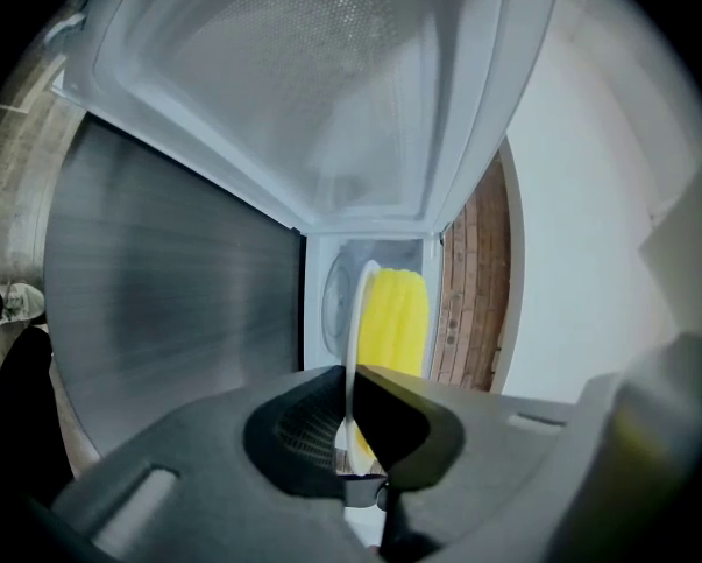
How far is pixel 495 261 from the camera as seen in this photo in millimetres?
618

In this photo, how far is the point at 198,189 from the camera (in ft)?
0.43

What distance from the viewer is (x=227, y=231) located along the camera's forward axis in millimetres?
174

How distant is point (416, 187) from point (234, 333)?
0.26 metres

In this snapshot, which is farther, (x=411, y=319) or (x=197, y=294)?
(x=197, y=294)

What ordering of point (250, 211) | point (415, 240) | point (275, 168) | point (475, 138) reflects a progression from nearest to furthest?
point (475, 138) → point (275, 168) → point (250, 211) → point (415, 240)

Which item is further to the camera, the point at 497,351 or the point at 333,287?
the point at 497,351

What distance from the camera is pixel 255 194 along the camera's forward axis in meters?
0.17

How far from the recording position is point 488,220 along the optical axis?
0.62 m

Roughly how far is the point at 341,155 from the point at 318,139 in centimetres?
2.4

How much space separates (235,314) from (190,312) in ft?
0.19

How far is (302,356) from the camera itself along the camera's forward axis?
345 millimetres

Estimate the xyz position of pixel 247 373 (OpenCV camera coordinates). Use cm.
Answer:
(-14.5, 12.8, 20.7)

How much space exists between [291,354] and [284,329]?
5.9 cm

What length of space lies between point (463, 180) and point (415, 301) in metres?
0.11

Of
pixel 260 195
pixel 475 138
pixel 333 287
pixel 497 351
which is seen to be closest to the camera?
pixel 475 138

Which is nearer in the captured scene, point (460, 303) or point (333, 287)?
point (333, 287)

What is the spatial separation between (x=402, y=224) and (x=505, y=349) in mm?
728

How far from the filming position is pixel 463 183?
0.12 m

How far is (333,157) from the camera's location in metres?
0.12

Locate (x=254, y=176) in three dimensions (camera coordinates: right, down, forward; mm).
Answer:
(-91, -100, 140)

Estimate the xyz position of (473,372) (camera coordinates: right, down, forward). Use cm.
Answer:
(55.0, 40.8, 64.4)

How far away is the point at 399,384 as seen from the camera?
0.08 meters
